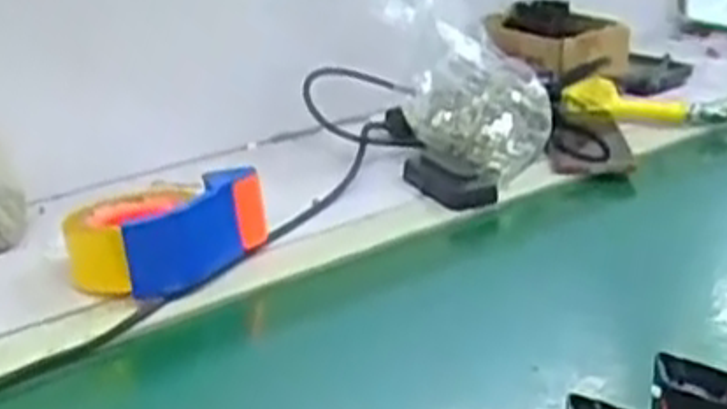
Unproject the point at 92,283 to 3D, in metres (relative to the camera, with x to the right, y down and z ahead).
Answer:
(-0.203, 0.059, 0.841)

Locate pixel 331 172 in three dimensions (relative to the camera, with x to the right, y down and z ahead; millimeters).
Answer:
(-34, -33, 1168)

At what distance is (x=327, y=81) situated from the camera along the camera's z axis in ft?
3.92

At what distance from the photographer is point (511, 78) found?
1.14 metres

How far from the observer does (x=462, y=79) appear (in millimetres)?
1116

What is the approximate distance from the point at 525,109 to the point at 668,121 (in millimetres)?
208

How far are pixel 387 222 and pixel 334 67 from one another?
0.32m

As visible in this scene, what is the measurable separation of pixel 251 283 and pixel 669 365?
338 mm

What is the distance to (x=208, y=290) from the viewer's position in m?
0.86

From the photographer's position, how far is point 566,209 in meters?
1.04

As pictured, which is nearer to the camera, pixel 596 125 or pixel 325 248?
pixel 325 248

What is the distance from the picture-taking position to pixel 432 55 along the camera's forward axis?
3.658 feet

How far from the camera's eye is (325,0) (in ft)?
3.77

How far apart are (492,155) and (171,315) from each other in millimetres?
378

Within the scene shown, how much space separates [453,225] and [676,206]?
24.1 centimetres

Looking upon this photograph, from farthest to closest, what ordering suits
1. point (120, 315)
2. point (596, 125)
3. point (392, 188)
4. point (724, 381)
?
point (596, 125) > point (392, 188) > point (120, 315) > point (724, 381)

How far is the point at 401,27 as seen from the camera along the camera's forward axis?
1.09 m

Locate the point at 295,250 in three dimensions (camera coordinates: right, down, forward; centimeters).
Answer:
(-5.5, 3.7, 92.3)

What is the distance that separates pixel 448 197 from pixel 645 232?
208mm

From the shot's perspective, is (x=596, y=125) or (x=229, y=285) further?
(x=596, y=125)

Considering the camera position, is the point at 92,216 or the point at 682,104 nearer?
the point at 92,216

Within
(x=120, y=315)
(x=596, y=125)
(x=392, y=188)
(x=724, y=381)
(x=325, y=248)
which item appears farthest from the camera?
(x=596, y=125)

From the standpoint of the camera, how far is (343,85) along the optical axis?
3.925 ft
